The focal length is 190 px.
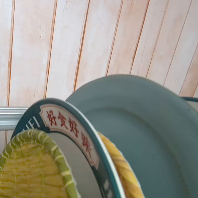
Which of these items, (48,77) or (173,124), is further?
(48,77)

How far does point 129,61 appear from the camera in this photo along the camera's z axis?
46.5cm

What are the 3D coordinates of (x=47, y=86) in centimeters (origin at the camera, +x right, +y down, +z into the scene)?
(-10.2, -2.3, 36.4)

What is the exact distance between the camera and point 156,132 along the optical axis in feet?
0.529

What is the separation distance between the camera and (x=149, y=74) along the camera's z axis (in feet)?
1.687

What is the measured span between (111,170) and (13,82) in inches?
11.00

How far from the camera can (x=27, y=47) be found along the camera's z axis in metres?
0.321

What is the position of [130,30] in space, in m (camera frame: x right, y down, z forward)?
(0.060, -0.134, 0.441)

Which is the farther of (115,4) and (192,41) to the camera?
(192,41)

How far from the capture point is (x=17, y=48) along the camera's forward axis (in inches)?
12.23

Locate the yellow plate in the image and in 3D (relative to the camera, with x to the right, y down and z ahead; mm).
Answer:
[33,194], at (-46, 65, 126)

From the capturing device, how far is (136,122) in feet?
0.578

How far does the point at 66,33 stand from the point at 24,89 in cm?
12.7

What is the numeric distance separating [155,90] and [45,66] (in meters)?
0.241

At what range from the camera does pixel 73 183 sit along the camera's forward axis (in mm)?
101

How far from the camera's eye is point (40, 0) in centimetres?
31.3

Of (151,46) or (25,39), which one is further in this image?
(151,46)
